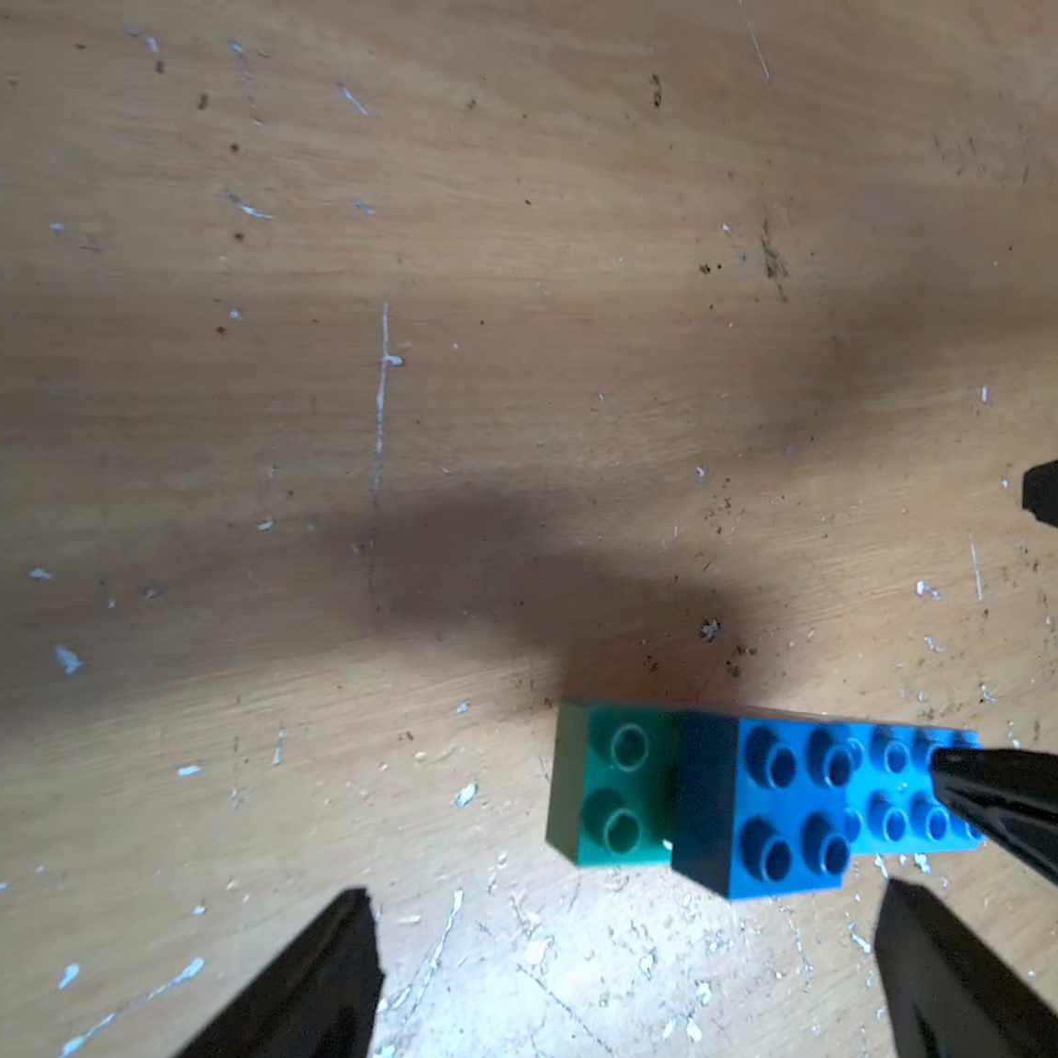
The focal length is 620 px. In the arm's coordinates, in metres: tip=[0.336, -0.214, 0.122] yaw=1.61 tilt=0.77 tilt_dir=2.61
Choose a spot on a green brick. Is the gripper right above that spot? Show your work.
Green brick: at (613, 739)
Where the gripper would land: (450, 790)
Error right in the image ~ 0.015 m
Error up in the image ~ 0.020 m
Image right, in the arm's axes = (cos(yaw), sin(yaw)) = (cos(1.61), sin(1.61)) = (-0.039, 0.999)
Image up, in the arm's axes = (-sin(yaw), cos(yaw)) = (-0.999, -0.039)
Move = error right * image right + error up * image up = 0.015 * (-0.039, 0.999) + 0.020 * (-0.999, -0.039) = (-0.021, 0.014) m
Target = tip + move = (0.336, -0.214) + (-0.021, 0.014) = (0.315, -0.200) m
Distance to move = sqrt((-0.021)**2 + 0.014**2) = 0.025 m
Lined up (within 0.02 m)? 0.025 >= 0.02, so no
